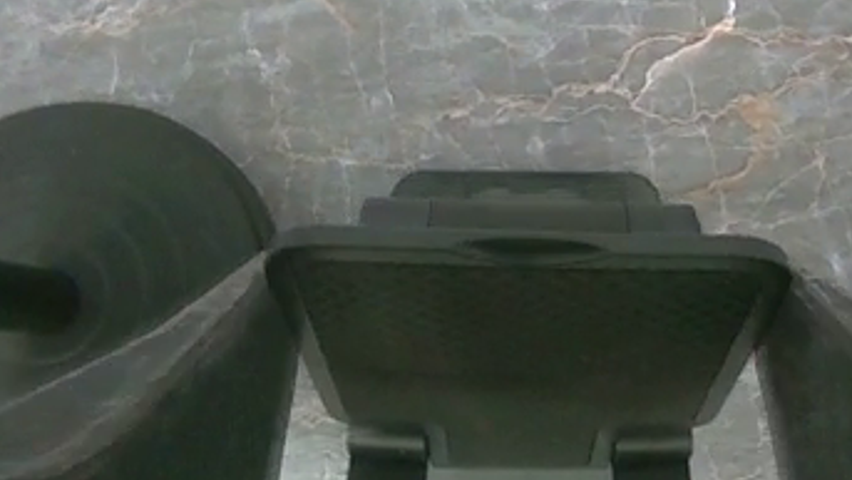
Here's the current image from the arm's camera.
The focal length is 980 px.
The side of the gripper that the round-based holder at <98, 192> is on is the left.
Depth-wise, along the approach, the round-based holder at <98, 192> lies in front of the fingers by 75 millimetres.
